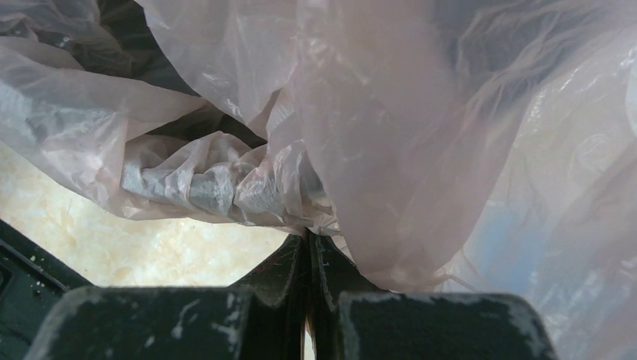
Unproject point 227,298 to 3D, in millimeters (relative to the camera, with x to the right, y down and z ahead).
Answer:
(-9, 12, 33)

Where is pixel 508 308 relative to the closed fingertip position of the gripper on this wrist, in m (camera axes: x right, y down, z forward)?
(0.023, -0.008, -0.116)

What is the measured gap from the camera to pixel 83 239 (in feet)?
1.254

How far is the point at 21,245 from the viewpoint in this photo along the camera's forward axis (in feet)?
1.292

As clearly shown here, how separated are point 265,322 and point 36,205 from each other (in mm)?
489

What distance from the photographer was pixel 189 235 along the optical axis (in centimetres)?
36.6

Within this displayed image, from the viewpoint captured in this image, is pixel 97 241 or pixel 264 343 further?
pixel 97 241

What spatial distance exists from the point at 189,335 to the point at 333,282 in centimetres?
5.2

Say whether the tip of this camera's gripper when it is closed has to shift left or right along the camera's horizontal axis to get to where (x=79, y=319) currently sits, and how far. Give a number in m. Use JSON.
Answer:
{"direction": "left", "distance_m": 0.019}

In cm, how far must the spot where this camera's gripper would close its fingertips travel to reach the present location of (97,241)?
35.0

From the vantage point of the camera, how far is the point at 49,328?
31mm

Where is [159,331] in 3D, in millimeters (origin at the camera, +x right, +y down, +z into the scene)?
(-15, 14, 30)

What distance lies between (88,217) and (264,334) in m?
0.434

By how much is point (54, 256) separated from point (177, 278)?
0.162 metres

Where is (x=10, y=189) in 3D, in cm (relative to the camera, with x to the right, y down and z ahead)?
(-38.5, 0.9, 40.1)

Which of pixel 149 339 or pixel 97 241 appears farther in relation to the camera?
pixel 97 241

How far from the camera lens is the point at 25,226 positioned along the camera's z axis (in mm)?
394

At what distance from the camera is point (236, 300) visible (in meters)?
0.033

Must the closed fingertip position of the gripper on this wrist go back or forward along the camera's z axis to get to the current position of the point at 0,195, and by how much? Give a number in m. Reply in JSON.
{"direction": "forward", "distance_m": 0.253}

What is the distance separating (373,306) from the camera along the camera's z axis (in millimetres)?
32

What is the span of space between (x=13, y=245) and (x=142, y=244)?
174 mm

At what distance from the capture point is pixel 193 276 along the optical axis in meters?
0.361

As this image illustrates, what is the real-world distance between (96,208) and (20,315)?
0.498ft

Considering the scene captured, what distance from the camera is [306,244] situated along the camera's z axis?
0.111 metres

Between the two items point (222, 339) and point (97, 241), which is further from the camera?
point (97, 241)
